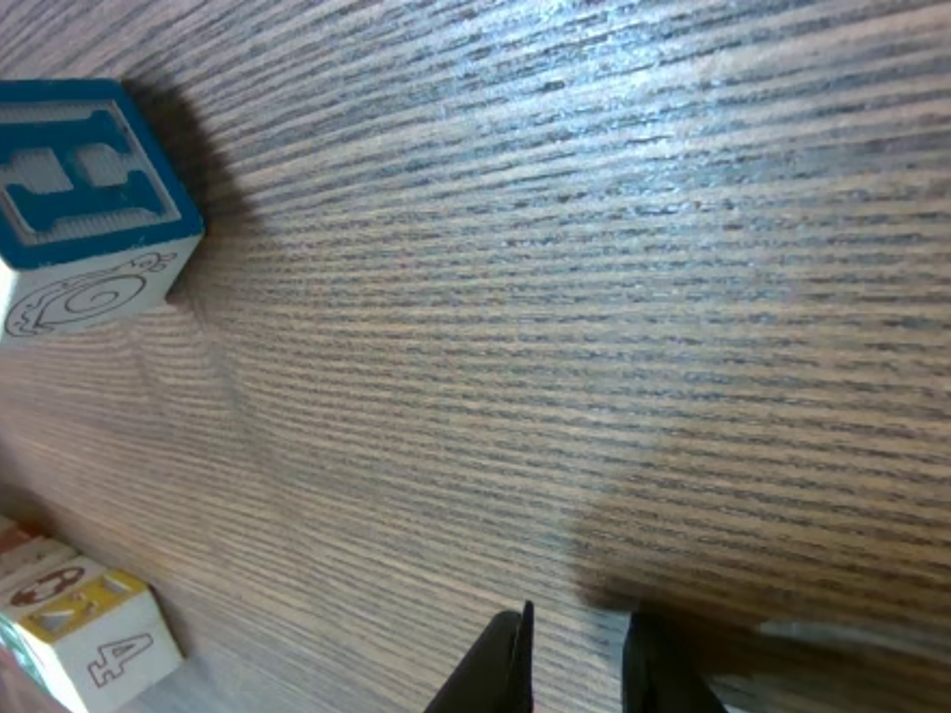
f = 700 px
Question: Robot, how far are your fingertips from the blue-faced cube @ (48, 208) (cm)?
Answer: 10.0 cm

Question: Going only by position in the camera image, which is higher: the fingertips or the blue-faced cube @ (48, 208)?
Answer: the blue-faced cube @ (48, 208)

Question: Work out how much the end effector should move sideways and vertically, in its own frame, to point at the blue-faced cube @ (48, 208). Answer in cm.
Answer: 7.9 cm left / 5.2 cm up

